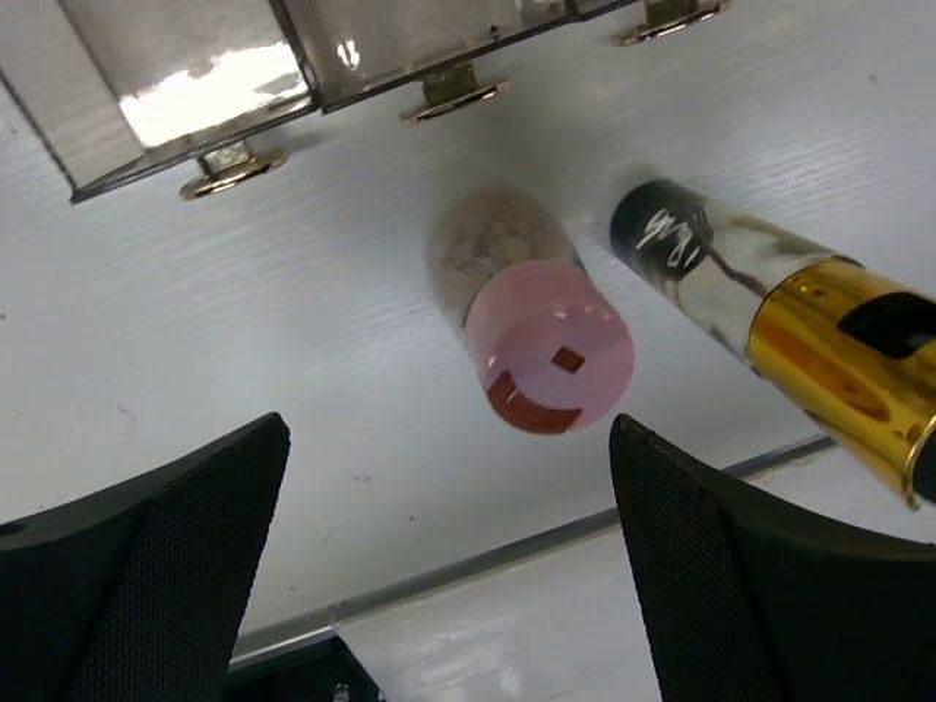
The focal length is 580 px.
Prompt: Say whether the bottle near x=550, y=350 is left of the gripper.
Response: No.

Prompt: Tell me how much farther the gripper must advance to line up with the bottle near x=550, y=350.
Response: About 2.6 centimetres.

